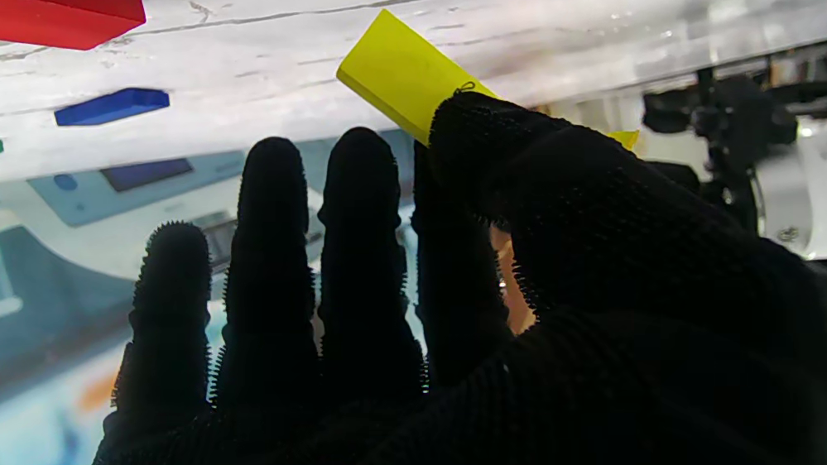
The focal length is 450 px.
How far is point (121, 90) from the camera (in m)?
0.170
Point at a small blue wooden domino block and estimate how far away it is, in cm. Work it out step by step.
Position in the image: (132, 101)
Endpoints: (56, 121), (166, 92)
Size in the image = √((166 − 56)² + (121 − 92)²) = 114 px
True size ≈ 4.6 cm
Depth = focal length × true size / size in the image = 450 × 4.6 / 114 = 18.2 cm
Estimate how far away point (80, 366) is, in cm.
57.1
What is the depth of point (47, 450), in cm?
52.8
